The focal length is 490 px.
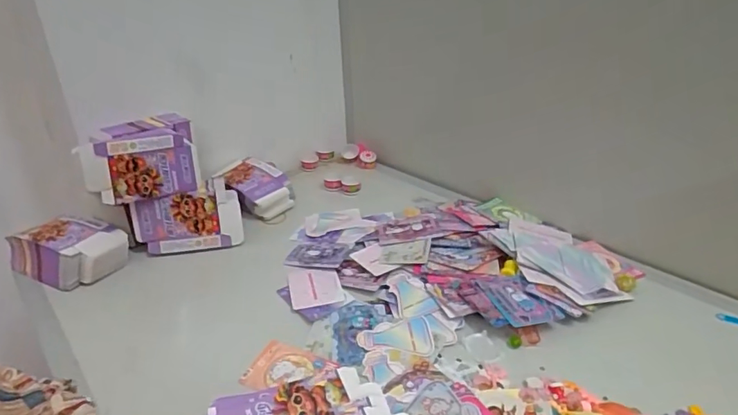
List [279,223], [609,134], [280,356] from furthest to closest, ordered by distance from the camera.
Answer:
[279,223] > [609,134] > [280,356]

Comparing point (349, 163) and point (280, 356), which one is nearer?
point (280, 356)

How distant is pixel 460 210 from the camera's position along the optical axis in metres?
0.772

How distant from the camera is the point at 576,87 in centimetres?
61.8

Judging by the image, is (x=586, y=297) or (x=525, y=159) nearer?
(x=586, y=297)

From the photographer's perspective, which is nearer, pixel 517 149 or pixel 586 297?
pixel 586 297

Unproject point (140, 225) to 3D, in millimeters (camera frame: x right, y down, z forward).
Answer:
(-328, 25, 690)

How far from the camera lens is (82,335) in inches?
26.35

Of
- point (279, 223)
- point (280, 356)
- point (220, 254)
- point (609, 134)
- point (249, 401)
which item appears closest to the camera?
point (249, 401)

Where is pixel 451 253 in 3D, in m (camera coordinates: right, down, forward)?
(0.109, 0.060, 0.657)

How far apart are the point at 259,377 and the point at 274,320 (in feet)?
0.616

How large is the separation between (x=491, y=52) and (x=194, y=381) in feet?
1.925

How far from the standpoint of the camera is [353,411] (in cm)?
41.8

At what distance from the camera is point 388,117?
0.814 m

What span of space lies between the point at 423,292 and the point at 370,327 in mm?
82

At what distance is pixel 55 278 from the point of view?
649 mm

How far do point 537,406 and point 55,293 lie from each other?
62.7 centimetres

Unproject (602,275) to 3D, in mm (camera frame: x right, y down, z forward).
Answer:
(293, 85, 631)

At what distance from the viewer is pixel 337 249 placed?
2.293ft

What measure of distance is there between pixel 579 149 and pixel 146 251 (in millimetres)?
631

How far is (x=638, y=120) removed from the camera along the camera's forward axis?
60.7 centimetres

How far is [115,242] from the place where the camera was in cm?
66.5

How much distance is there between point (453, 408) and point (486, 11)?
389 mm
